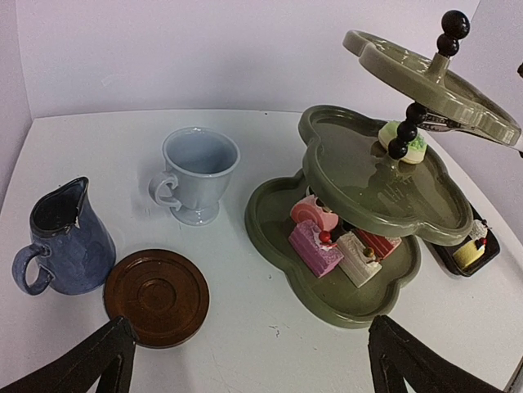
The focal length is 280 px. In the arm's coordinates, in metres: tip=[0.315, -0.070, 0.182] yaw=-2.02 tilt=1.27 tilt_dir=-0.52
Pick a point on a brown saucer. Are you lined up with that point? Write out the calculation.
Brown saucer: pixel (155, 288)
Spot straight below the gripper: (207, 386)
Offset right in the image ~ -0.063 m
Offset up in the image ~ 0.094 m
Image right, in the arm's axes = (cos(yaw), sin(yaw)) = (cos(-2.02), sin(-2.02)) = (-0.434, -0.901)
Image up, in the arm's axes = (-sin(yaw), cos(yaw)) = (0.901, -0.434)
Move = offset right * image right + offset up * image up = -0.063 * (-0.434, -0.901) + 0.094 * (0.901, -0.434) = (0.112, 0.016) m
Goal = tip + move = (0.315, -0.070) + (0.112, 0.016) = (0.427, -0.054) m
Length of the move = sqrt(0.112**2 + 0.016**2) = 0.113 m
Lined up (within 0.02 m)? 0.113 >= 0.02, so no
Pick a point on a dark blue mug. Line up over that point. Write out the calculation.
Dark blue mug: pixel (71, 249)
Spot straight below the gripper: (207, 386)
Offset right in the image ~ -0.141 m
Offset up in the image ~ 0.086 m
Image right, in the arm's axes = (cos(yaw), sin(yaw)) = (cos(-2.02), sin(-2.02)) = (-0.434, -0.901)
Image up, in the arm's axes = (-sin(yaw), cos(yaw)) = (0.901, -0.434)
Move = offset right * image right + offset up * image up = -0.141 * (-0.434, -0.901) + 0.086 * (0.901, -0.434) = (0.139, 0.090) m
Goal = tip + move = (0.315, -0.070) + (0.139, 0.090) = (0.454, 0.020) m
Length of the move = sqrt(0.139**2 + 0.090**2) = 0.166 m
Lined up to begin with (within 0.02 m)? 0.166 >= 0.02, so no
